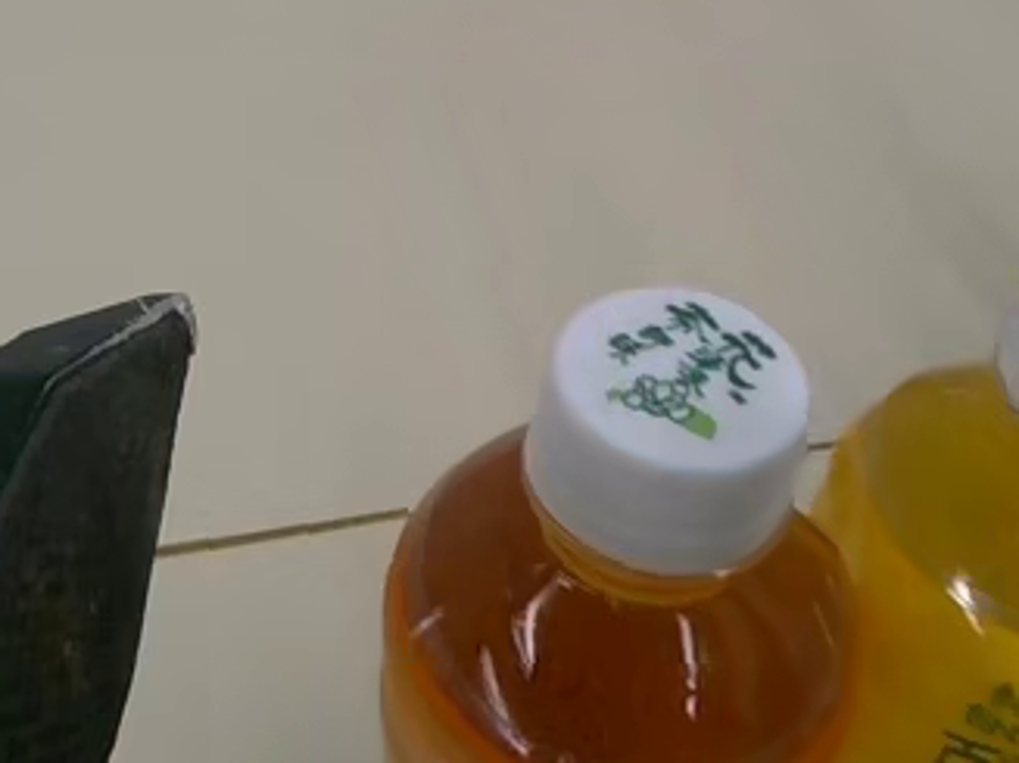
Edge to edge, how wide is the white cap at (x=665, y=450)? [inches] Roughly is fine. Answer in a sentence.
Answer: I'd say 1 inch.
Distance of the white-capped orange bottle at (x=615, y=605) relative to the white cap at (x=665, y=450)? [inches] Roughly is fine. Tell me briefly.
Answer: Roughly 1 inch in a straight line.
what is distance of the white-capped orange bottle at (x=615, y=605) to the camera
[inches] Roughly is fine. Tell me briefly.
Answer: About 5 inches from the camera.
